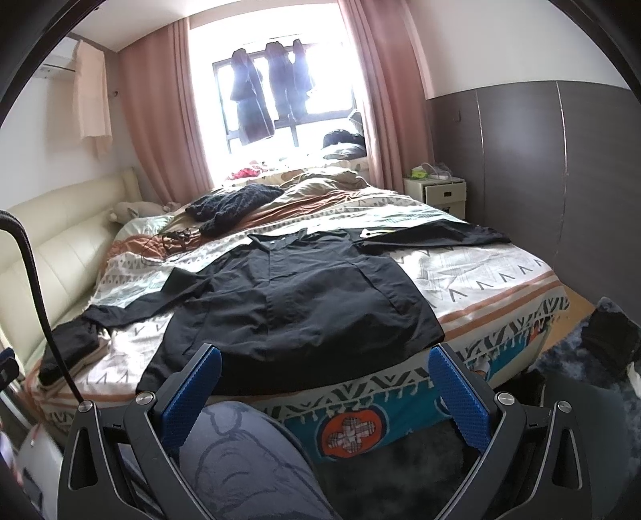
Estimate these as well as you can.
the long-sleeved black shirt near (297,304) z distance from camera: 0.50 metres.
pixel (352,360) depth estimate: 0.37 metres.
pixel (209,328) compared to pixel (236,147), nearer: Pixel (209,328).
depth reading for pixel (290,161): 2.24 metres.
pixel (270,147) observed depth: 2.45 metres.
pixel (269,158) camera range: 2.31 metres.
